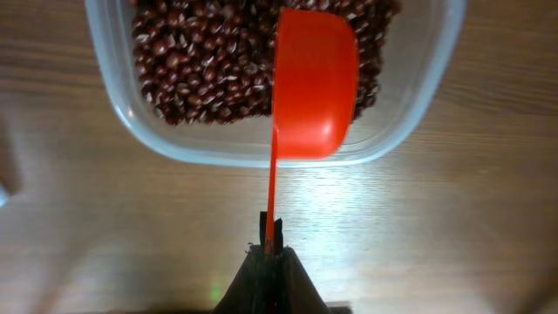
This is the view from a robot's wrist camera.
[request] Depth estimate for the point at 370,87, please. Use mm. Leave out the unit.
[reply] 176
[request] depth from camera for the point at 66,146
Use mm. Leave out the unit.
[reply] 223
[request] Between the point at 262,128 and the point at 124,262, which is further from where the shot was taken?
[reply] point at 124,262
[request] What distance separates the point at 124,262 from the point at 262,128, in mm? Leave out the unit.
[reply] 223
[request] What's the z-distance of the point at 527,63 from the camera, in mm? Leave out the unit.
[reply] 223
